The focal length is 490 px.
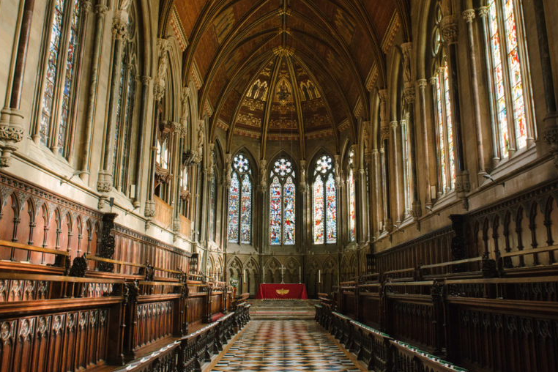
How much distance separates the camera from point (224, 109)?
33310 millimetres

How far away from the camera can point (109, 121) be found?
1417 cm

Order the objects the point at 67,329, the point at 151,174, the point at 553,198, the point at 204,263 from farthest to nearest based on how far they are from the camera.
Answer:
the point at 204,263
the point at 151,174
the point at 553,198
the point at 67,329

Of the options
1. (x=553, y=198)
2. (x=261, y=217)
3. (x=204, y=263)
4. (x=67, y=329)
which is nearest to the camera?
(x=67, y=329)

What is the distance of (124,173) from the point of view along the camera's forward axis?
16.6 m

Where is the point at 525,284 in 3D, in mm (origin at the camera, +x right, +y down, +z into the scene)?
(4171, 1664, 8262)

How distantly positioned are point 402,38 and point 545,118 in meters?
11.5

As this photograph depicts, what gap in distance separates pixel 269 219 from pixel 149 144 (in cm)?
1726

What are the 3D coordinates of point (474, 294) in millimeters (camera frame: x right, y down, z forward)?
(3498, 1923, 8753)

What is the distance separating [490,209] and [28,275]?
32.0 ft

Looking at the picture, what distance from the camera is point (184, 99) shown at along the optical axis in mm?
22626

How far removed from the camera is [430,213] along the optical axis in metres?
15.9

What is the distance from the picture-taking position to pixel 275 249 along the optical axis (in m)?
34.1

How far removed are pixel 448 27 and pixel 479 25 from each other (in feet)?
3.53

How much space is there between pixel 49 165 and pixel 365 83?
19406mm

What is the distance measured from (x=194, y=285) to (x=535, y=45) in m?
10.8

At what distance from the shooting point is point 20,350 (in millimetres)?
5047

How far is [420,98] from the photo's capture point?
57.4 ft

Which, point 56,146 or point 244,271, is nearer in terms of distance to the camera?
point 56,146

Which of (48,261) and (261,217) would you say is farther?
(261,217)

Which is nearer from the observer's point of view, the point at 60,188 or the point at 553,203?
the point at 553,203

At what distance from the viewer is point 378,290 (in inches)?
545

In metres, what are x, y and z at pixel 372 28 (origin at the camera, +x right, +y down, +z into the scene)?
(4.29, -7.21, 22.09)
